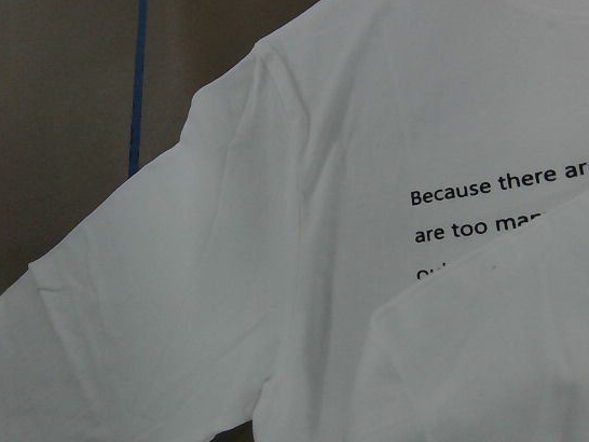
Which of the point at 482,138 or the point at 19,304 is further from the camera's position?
the point at 19,304

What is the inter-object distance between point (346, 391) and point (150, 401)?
0.145m

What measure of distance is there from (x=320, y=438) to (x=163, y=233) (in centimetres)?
18.4

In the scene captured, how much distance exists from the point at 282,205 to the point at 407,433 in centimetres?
16.5

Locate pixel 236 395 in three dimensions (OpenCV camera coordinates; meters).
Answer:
(-0.037, 0.110, 0.318)

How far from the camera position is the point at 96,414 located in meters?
0.367

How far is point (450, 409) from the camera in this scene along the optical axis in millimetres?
228

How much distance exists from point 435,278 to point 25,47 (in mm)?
477

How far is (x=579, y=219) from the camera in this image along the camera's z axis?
0.252m

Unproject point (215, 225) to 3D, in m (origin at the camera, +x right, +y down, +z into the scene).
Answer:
(-0.056, 0.003, 0.356)

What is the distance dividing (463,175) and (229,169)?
16.3 cm

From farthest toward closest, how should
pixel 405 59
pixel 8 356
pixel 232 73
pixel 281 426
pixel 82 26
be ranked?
pixel 82 26
pixel 8 356
pixel 232 73
pixel 405 59
pixel 281 426

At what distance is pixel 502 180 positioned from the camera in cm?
27.7

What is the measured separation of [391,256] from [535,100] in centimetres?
12.0

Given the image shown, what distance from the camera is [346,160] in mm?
321

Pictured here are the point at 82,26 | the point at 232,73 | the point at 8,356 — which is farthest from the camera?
the point at 82,26

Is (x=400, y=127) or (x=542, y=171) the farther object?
(x=400, y=127)

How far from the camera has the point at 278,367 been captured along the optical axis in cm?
31.0

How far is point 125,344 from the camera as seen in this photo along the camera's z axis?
369 millimetres

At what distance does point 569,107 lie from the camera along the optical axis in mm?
270

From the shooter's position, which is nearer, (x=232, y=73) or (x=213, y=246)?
(x=213, y=246)

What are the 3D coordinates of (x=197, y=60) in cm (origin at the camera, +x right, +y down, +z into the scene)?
(-7.7, -12.9, 40.1)

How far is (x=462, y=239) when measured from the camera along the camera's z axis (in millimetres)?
279
